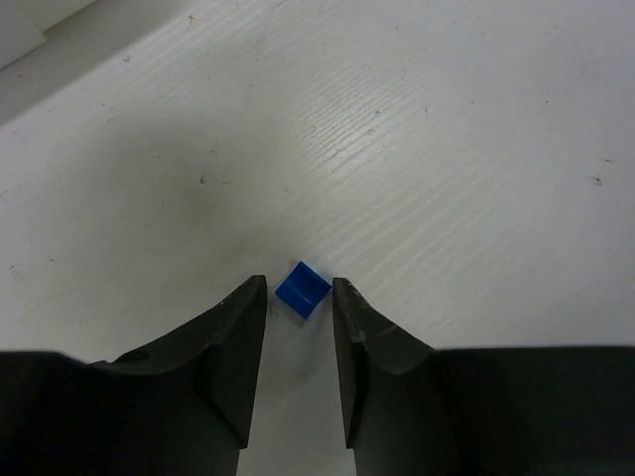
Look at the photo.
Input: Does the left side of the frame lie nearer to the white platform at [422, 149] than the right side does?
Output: no
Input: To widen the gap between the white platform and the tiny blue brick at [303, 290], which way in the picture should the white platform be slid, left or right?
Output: right
